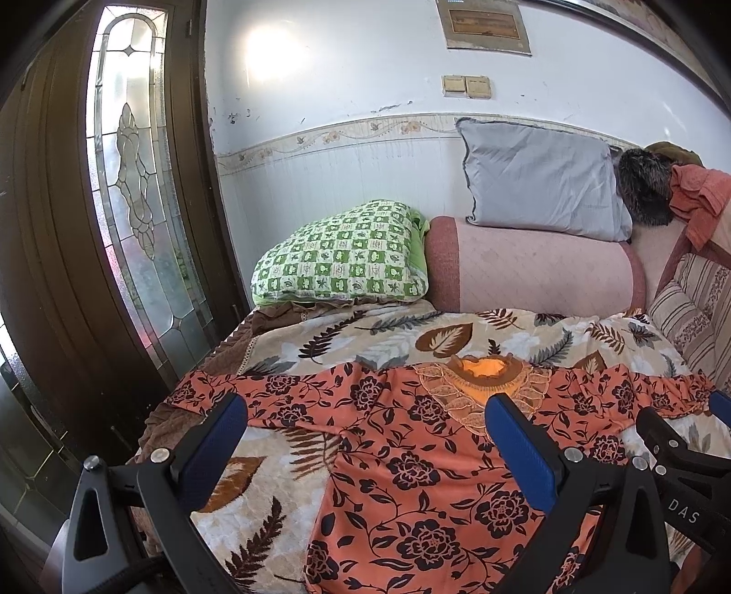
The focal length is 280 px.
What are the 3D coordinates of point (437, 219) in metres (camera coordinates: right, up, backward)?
(0.255, 0.325, -0.908)

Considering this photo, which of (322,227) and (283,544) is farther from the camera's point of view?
(322,227)

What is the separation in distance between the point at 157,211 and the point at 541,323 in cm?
126.8

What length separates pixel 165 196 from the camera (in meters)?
0.763

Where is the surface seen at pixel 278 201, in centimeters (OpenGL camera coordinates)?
(-35.8, 47.3, -108.0)

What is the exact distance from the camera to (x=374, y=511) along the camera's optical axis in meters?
0.297

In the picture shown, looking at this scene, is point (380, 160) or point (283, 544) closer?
point (283, 544)

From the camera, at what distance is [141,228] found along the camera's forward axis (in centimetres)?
69.2

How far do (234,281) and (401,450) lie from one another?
109.0 cm

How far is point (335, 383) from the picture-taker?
1.695 feet

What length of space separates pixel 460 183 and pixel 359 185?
1.211ft

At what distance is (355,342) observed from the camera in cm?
64.9

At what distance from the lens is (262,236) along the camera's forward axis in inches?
46.48

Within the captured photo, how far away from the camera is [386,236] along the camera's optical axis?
750 millimetres

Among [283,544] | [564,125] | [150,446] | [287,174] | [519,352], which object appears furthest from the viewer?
[287,174]

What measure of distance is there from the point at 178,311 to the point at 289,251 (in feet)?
1.713

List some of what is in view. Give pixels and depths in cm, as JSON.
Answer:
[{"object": "leaf-patterned blanket", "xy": [357, 338], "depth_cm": 66.2}, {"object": "grey pillow", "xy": [544, 183], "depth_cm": 67.8}, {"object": "green checked pillow", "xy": [343, 256], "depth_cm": 74.1}, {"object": "pink bolster", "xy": [535, 274], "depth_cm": 68.6}]

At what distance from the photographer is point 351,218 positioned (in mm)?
828
